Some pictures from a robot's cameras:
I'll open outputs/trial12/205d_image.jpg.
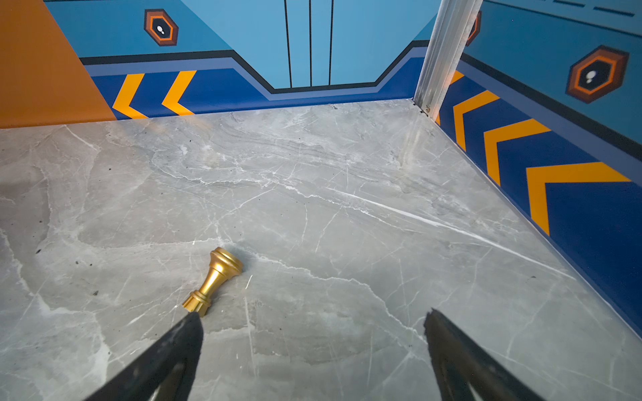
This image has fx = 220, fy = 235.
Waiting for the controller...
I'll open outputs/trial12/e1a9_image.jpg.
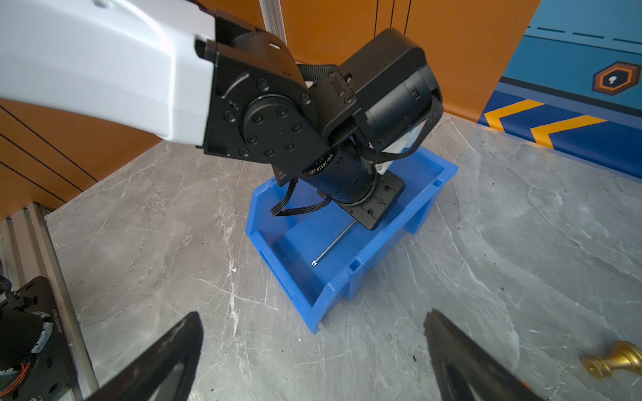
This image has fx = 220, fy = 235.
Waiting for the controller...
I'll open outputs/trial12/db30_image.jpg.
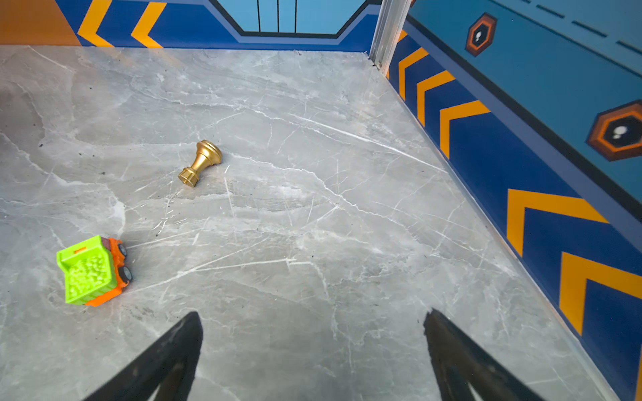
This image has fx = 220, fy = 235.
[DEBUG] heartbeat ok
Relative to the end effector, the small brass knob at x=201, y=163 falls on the left.
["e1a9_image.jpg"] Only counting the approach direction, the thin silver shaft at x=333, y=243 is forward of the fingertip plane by 21.9 centimetres.
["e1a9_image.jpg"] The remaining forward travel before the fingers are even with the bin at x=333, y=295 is 8.5 centimetres.
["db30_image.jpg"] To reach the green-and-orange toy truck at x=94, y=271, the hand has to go left.
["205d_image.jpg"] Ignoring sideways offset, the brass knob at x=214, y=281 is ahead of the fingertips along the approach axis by 6.7 centimetres.
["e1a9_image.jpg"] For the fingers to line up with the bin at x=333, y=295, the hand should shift 2.0 centimetres right.
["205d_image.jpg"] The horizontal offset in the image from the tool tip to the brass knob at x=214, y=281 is 7.6 centimetres left.
